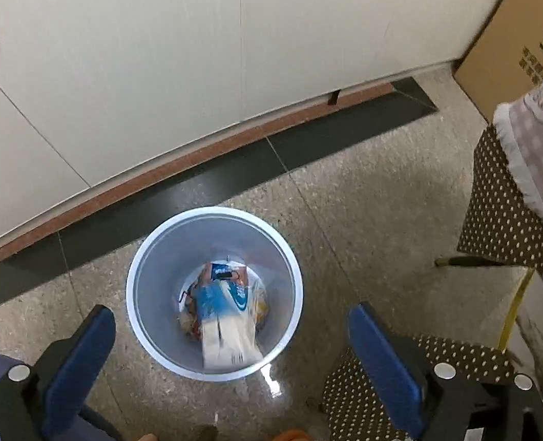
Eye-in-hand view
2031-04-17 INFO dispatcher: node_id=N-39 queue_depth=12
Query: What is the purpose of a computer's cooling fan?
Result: A cooling fan moves air through the computer to carry heat away from its components.
Query: Relative to the camera, is the pale blue bin at <149, 242> farther off than point <375, 2>?
Result: No
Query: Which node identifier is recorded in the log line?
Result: The node identifier is N-39.
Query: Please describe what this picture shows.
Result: Viewed from above, a round, pale container holding some discarded items stands on a speckled floor near a white panel, with dark dotted fabric to the right and blue-padded gripper fingers at the lower edges.
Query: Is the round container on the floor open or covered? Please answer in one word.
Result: Open
Query: Distance between point <181, 273> and the pale blue bin at <149, 242> please
Round it.
Result: 8 inches
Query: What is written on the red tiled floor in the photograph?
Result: The floor is not red but a speckled greyish-brown, and no writing is visible on it.
